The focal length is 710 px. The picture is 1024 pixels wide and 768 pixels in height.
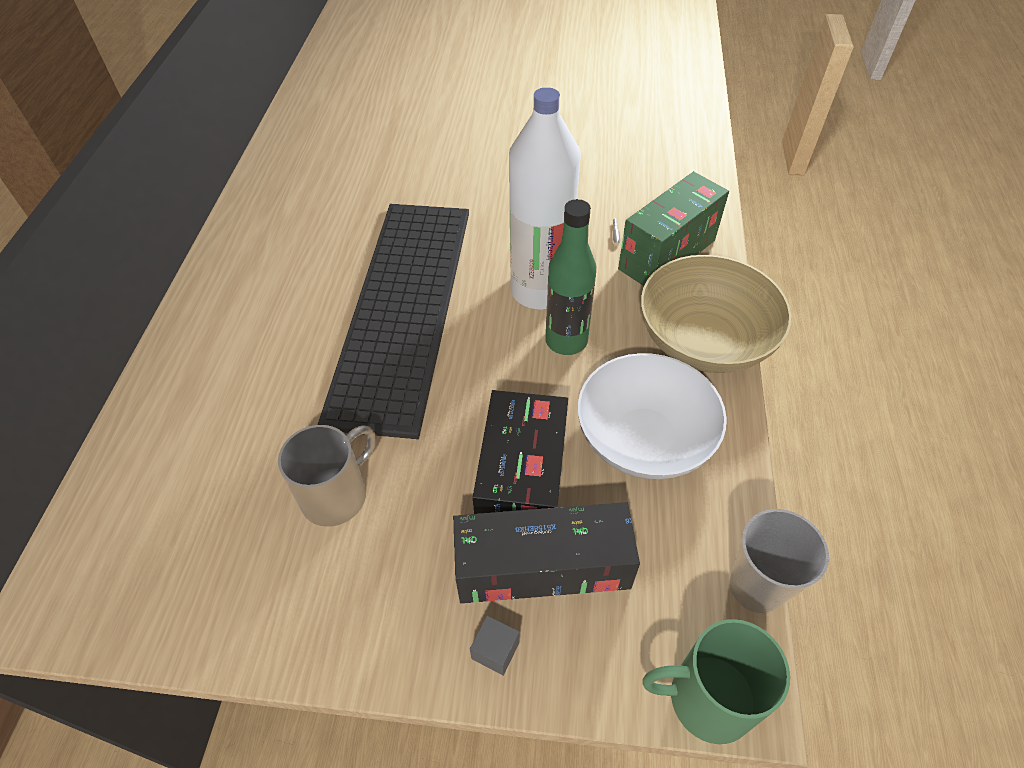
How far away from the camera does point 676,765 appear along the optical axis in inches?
50.93

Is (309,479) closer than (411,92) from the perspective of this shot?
Yes

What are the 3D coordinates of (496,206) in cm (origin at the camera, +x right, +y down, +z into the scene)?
(-2.5, -29.2, 117.1)

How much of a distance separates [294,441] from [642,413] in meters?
0.430

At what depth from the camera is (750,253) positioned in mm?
2090

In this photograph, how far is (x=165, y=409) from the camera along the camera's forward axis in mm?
933

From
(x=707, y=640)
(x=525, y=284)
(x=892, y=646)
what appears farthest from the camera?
(x=892, y=646)

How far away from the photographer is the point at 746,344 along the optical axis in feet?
3.223

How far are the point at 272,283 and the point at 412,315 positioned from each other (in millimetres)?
234

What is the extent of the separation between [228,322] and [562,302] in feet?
1.596

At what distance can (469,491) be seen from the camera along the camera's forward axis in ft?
2.815

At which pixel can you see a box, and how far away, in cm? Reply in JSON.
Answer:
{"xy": [672, 226], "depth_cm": 99.5}

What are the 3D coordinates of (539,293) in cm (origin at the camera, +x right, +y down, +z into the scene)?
(3.9, -12.8, 100.8)

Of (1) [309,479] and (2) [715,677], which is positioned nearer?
(2) [715,677]

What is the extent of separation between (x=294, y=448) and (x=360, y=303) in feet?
0.951

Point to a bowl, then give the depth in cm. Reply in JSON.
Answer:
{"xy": [651, 416], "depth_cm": 91.6}

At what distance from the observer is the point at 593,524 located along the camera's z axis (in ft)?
2.468

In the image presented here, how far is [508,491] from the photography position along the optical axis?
78.0 cm

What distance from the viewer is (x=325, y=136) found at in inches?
50.80
